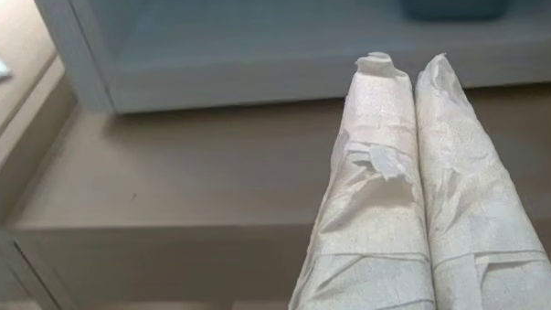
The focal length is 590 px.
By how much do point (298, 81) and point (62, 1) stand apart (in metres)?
0.16

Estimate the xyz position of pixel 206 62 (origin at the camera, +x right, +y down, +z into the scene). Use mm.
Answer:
(-46, -64, 417)

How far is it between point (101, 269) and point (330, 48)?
8.61 inches

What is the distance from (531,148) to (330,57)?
0.493 feet

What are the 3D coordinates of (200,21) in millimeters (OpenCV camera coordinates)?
(-54, -100, 451)

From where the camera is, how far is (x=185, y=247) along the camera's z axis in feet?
1.31

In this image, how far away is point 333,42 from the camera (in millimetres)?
411

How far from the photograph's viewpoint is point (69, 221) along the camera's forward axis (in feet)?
1.31

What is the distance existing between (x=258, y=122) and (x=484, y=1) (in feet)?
0.59

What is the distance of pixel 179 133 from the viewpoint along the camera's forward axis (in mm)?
443

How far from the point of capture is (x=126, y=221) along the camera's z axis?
0.39m

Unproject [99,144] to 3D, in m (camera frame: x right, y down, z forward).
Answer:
(-0.125, -0.009, 0.449)

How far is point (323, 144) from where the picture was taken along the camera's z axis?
41.1 centimetres

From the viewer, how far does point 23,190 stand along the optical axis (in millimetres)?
424

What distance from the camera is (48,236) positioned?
1.337ft

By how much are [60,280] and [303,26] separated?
25.2 cm

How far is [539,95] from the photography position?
1.352ft

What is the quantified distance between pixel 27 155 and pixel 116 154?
57 mm
